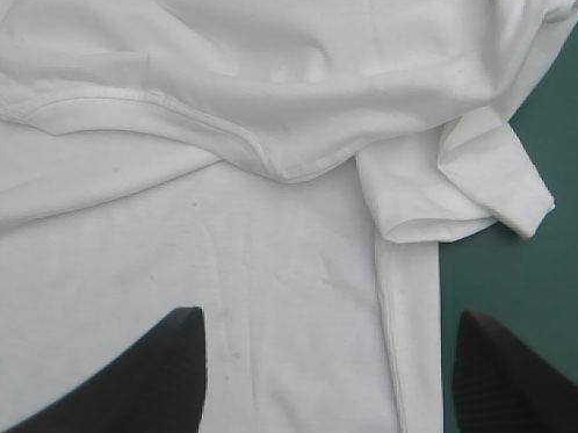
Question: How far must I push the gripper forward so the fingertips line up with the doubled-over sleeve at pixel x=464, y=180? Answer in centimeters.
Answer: About 20.0 centimeters

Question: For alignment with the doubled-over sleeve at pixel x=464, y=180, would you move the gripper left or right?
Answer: Right

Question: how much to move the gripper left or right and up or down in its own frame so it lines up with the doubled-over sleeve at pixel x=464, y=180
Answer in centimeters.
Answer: Right 7.7 centimeters; down 3.0 centimeters

